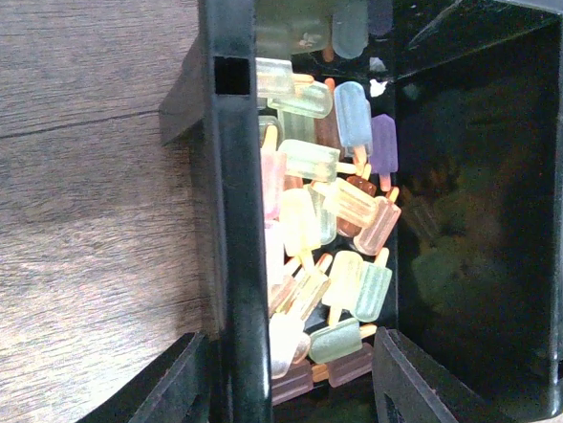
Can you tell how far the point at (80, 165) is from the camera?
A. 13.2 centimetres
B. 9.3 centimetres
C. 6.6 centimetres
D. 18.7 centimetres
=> A
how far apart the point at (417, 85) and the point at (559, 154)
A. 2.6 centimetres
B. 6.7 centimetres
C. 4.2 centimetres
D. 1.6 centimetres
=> B
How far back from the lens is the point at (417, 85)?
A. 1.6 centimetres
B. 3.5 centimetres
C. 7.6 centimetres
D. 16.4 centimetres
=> D
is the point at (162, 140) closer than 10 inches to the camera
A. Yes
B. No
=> A
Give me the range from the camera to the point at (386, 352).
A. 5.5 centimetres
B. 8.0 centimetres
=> B
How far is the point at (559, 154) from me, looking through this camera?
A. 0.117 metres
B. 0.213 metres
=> A
